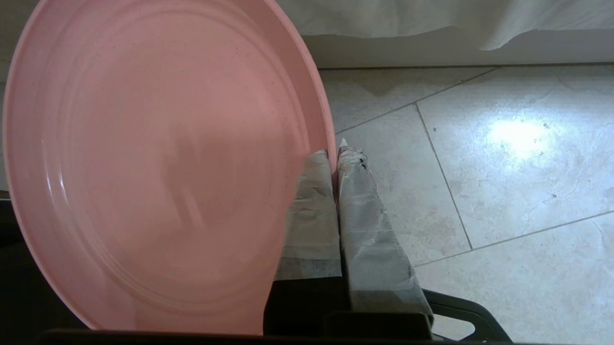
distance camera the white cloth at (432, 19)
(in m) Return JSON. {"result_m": 0.332}
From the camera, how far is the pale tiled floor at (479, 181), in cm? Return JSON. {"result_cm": 61.9}
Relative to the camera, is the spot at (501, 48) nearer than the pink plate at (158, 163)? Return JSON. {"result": false}
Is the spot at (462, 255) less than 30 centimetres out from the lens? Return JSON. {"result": false}
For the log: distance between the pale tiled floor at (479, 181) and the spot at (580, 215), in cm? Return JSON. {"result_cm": 18.4}
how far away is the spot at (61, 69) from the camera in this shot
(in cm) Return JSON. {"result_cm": 17.0}
